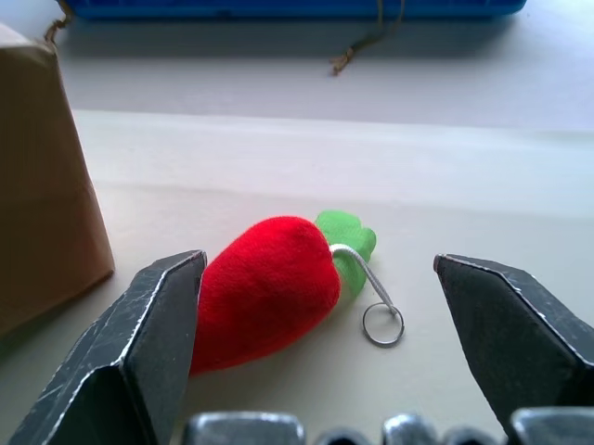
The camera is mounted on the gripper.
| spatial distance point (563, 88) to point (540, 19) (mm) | 79 |
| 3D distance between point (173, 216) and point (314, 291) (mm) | 96 |
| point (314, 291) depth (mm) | 126 |
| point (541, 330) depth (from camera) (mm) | 64 |
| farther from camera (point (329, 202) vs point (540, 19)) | point (540, 19) |
